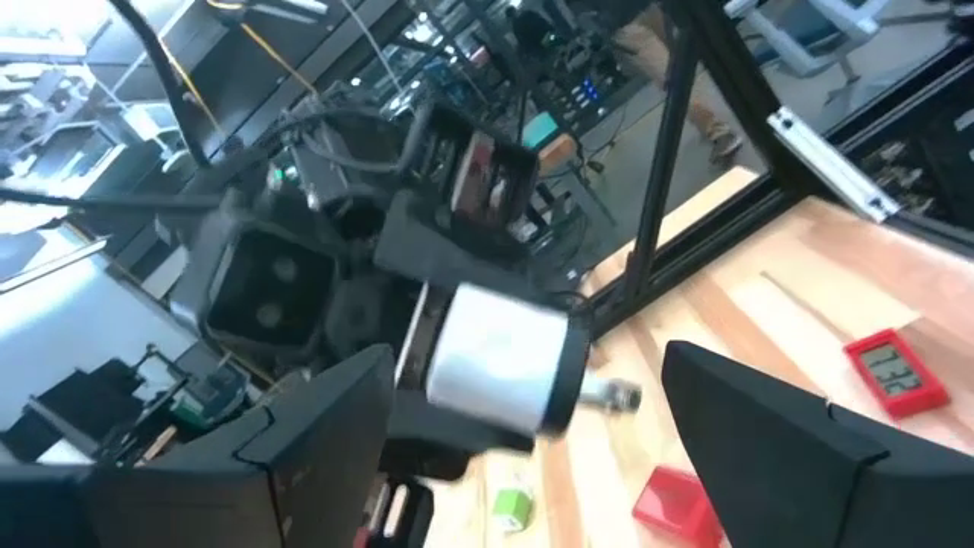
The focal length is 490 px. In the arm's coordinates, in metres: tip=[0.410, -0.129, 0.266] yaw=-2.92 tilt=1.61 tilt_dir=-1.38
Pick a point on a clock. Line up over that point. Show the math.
Clock: at (907, 390)
Where the gripper would land: (572, 408)
Gap right in the picture ≈ 0.138 m
Gap up in the picture ≈ 0.187 m
Picture right, in the arm's axes = (cos(yaw), sin(yaw)) = (cos(-2.92), sin(-2.92)) = (-0.976, -0.220)
Picture up, in the arm's axes = (-sin(yaw), cos(yaw)) = (0.220, -0.976)
Move = gap right × picture right + gap up × picture up = 0.138 × (-0.976, -0.220) + 0.187 × (0.220, -0.976) = (-0.094, -0.213) m
Target = tip + move = (0.410, -0.129) + (-0.094, -0.213) = (0.316, -0.342) m
Distance to move = √((-0.094)² + (-0.213)²) = 0.233 m
Lined up already (within 0.02 m)? 0.233 ≥ 0.02, so no
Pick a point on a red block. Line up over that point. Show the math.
Red block: at (671, 509)
Where the gripper would land: (572, 408)
Gap right in the picture ≈ -0.037 m (as if seen from straight overhead; perspective puts the point's pixel right of the landing spot)
Gap up in the picture ≈ 0.195 m (as if seen from straight overhead; perspective puts the point's pixel below the landing spot)
Picture right, in the arm's axes = (cos(yaw), sin(yaw)) = (cos(-2.92), sin(-2.92)) = (-0.976, -0.220)
Picture up, in the arm's axes = (-sin(yaw), cos(yaw)) = (0.220, -0.976)
Move = gap right × picture right + gap up × picture up = -0.037 × (-0.976, -0.220) + 0.195 × (0.220, -0.976) = (0.079, -0.182) m
Target = tip + move = (0.410, -0.129) + (0.079, -0.182) = (0.489, -0.311) m
Distance to move = √(0.079² + (-0.182)²) = 0.198 m
Lined up already (within 0.02 m)? 0.198 ≥ 0.02, so no
